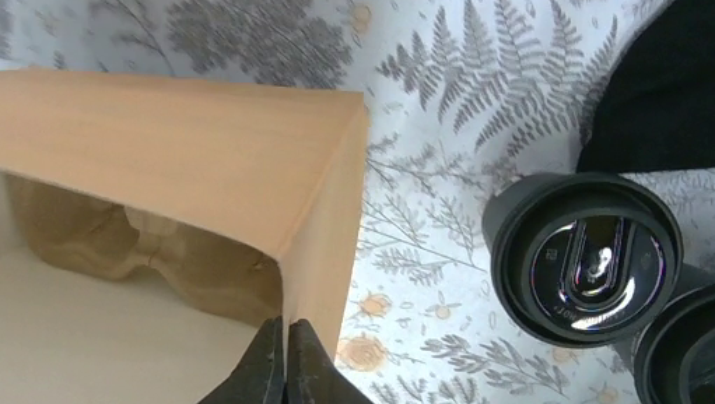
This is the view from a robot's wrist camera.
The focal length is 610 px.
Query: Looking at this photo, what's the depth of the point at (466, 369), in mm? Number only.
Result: 439
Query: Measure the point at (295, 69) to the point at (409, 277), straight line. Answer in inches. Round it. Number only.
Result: 6
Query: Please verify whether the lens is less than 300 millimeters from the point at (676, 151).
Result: no
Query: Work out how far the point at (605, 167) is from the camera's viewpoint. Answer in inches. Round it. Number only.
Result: 16
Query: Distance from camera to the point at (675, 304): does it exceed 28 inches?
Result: no
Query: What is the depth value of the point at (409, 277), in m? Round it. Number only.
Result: 0.43
